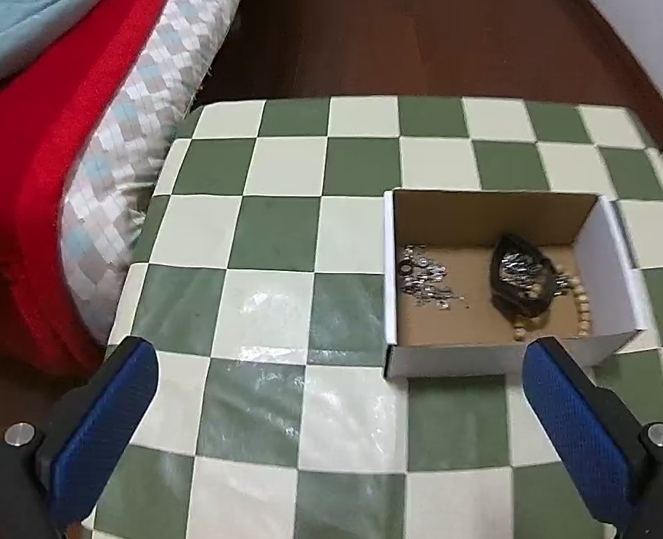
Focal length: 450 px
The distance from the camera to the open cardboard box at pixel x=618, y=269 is 28.0 cm.
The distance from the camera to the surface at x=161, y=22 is 57.1 cm.
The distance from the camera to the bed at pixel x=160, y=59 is 53.2 cm.
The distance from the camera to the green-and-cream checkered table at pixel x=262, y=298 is 35.8 cm.
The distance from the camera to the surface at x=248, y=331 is 34.5 cm.
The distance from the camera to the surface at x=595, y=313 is 31.2 cm.
